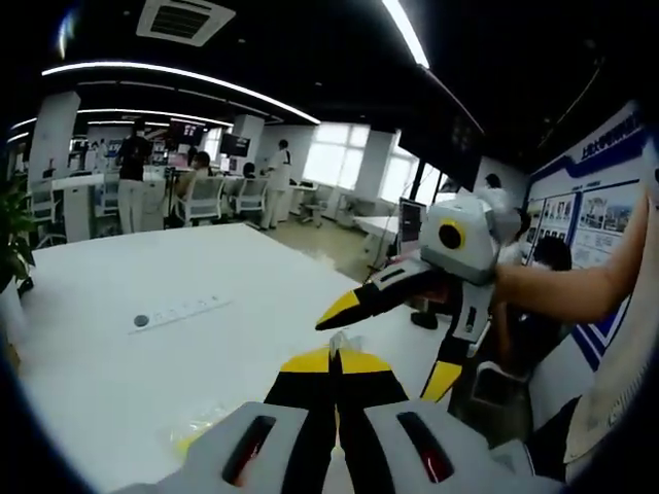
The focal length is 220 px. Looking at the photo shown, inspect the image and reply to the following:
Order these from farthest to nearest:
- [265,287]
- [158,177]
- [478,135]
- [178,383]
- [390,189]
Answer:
[390,189] > [158,177] > [478,135] > [265,287] > [178,383]

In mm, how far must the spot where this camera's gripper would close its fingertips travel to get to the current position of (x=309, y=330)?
399

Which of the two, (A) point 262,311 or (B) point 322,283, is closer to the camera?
(A) point 262,311

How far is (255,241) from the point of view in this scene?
3.115 ft

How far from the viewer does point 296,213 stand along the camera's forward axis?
4899mm

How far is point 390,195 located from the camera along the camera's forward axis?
4684 mm

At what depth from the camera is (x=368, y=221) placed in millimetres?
2235

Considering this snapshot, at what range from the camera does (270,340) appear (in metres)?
0.425

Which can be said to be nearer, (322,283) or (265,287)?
(265,287)

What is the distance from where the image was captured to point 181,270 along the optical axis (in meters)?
0.558

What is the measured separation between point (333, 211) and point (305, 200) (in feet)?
2.350

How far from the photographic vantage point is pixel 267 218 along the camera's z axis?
3.528 metres

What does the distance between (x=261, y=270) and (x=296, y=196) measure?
4.265 meters

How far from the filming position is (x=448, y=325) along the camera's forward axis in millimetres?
635

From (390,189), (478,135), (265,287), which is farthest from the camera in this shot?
(390,189)

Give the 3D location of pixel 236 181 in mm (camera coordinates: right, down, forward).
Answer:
(-1420, -958, 2854)

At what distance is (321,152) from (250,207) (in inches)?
121.02

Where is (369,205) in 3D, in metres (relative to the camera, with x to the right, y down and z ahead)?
(0.798, -0.951, 4.826)

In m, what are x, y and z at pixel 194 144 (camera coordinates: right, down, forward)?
(-2.087, -1.536, 2.501)

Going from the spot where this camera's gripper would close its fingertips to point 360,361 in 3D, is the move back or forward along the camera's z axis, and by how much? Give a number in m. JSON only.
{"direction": "back", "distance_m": 0.041}

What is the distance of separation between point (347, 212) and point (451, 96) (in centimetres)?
439.6

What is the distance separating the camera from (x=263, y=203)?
3217mm

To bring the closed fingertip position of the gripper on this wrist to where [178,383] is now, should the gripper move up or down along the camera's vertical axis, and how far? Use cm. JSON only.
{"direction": "down", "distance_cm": 17.7}

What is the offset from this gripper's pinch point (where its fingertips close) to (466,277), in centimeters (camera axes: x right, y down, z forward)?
(12.2, -2.3, 4.5)

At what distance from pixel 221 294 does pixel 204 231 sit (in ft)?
1.769

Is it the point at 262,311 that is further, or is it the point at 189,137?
the point at 189,137

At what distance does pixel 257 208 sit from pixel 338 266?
4.952 feet
